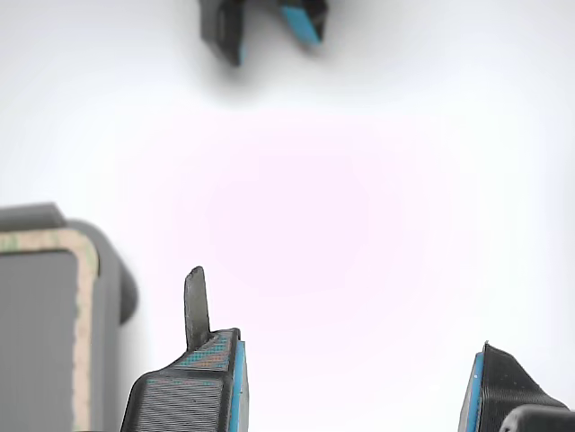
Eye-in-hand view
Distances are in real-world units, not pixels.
Question: What's the distance between the point at [374, 196] and the point at [31, 284]? No need to be exact.
Answer: 8 in

Question: what is distance between the point at [130, 360] and the point at [488, 73]
No need to be exact.
Answer: 12 in

Question: depth from camera for the point at [374, 196]
No need to be exact.
Answer: 15 in

Question: So how far away from us is the point at [444, 148] in this picture? No need to be exact.
Answer: 15 in

Question: How far does the point at [206, 174] sit from the point at [454, 167]? No need to be exact.
Answer: 6 in

